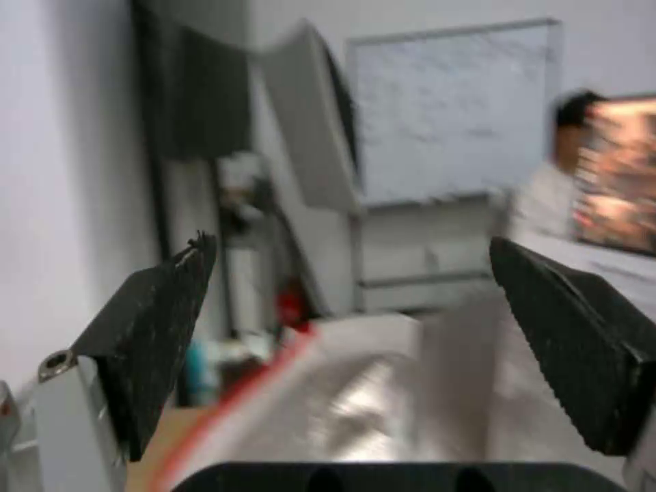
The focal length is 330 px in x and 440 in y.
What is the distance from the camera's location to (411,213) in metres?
2.943

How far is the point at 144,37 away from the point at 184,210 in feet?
1.564

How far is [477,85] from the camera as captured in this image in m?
2.657

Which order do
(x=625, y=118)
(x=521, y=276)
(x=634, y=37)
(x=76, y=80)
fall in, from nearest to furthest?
(x=521, y=276) < (x=76, y=80) < (x=625, y=118) < (x=634, y=37)

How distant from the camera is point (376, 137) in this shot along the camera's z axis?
271.6cm

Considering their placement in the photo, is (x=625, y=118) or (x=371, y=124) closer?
(x=625, y=118)

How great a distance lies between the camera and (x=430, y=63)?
261.8cm

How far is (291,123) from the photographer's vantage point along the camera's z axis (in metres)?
1.699

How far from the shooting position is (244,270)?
6.165ft

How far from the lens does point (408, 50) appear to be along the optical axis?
8.533 feet

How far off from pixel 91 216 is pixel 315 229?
2.312 m

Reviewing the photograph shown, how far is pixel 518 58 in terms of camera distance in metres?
2.613

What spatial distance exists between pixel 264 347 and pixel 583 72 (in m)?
2.902

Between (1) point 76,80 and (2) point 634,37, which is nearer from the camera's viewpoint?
(1) point 76,80

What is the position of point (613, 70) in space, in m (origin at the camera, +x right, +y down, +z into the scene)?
(2.203, -1.053, 2.546)

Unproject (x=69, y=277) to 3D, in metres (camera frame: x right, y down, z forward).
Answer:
(-0.532, 0.040, 0.670)

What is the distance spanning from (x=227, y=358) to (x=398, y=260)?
2105 mm

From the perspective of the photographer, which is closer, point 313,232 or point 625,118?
point 625,118

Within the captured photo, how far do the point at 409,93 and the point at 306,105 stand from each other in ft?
4.654

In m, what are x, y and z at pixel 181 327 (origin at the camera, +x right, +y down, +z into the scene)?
(-0.044, 0.017, 0.097)

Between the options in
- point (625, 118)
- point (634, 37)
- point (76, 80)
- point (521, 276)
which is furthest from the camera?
point (634, 37)

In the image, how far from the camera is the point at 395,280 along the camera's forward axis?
3.067 m

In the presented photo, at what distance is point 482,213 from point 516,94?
2.553ft
